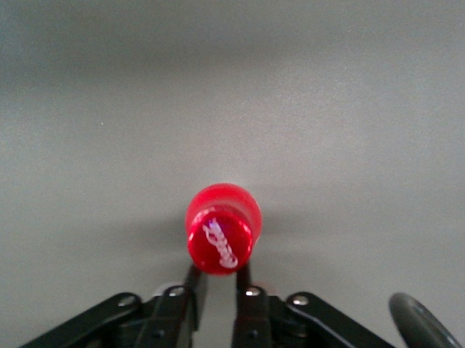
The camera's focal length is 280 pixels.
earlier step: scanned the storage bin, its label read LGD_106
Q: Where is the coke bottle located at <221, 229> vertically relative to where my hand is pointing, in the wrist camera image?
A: up 2.6 cm
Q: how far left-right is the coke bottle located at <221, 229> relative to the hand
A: right 0.2 cm
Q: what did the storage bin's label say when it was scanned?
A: it read LGD_106
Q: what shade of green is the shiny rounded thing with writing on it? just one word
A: red
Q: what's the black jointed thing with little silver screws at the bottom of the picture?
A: it's a gripper with two fingers.
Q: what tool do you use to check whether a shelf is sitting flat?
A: a spirit level
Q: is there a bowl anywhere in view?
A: no, there's no bowl in view.
